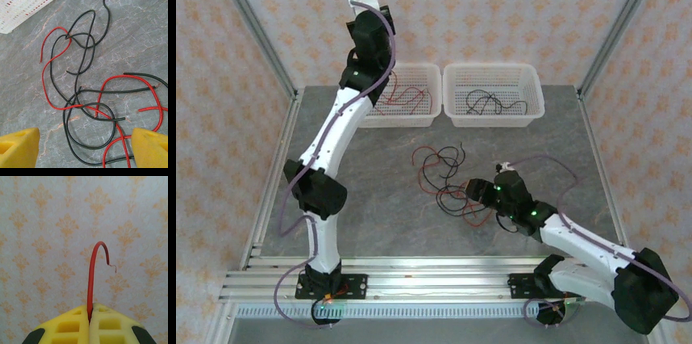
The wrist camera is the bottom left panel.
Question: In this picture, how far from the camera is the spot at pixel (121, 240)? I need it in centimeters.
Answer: 30.2 cm

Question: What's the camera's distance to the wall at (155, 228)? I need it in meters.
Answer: 0.273 m

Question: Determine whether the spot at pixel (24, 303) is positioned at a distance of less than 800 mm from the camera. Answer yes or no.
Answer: yes

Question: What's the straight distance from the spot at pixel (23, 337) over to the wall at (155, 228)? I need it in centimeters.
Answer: 56.5 cm

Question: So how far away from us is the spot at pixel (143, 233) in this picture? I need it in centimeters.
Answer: 28.3 cm

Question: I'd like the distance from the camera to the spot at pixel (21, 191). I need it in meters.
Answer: 0.349 m

